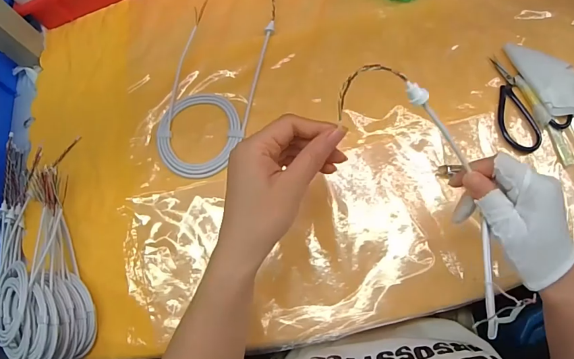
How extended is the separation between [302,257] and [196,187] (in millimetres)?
133

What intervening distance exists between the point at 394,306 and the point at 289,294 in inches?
4.05

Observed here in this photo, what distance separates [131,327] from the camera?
0.411 m

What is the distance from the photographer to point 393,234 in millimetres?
394

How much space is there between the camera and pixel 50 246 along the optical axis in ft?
1.307

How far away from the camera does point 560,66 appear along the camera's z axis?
0.397 meters

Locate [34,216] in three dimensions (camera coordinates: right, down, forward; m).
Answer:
(-0.314, 0.050, 0.449)

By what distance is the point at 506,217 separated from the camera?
0.856 ft

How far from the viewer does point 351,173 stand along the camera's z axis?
0.414 m

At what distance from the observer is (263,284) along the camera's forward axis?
1.347ft

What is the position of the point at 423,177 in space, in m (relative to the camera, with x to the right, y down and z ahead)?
(0.137, -0.001, 0.405)

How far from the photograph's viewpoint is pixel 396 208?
402mm

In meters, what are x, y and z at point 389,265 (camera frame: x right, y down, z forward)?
(0.098, 0.084, 0.388)

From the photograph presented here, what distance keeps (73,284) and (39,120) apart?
0.754 feet

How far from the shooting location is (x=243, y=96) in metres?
0.451
